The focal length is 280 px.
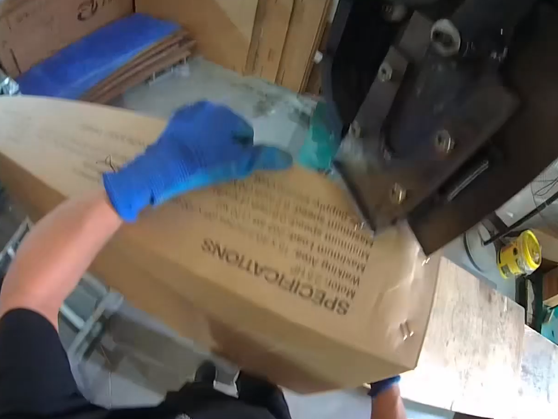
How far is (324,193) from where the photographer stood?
26.8 centimetres

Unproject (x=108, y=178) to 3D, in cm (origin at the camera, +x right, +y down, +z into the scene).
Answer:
(-14.7, -2.9, 21.4)

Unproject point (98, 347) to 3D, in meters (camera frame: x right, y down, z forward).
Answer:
(-0.806, 0.625, 0.978)

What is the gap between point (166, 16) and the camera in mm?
1804

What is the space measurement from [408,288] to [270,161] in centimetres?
17.4

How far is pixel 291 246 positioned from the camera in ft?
0.824

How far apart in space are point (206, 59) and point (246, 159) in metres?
2.319

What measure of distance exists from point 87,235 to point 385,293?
27.9 centimetres

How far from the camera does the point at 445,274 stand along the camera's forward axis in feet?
4.691

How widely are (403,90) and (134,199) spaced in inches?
9.04

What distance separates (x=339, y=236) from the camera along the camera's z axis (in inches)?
10.00

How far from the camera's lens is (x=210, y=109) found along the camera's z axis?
24.4 cm

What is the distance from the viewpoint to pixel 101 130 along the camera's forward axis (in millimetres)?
304

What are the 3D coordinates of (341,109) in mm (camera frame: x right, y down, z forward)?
(58, -89, 241)

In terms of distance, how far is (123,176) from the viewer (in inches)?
8.61

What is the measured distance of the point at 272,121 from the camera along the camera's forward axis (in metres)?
2.094
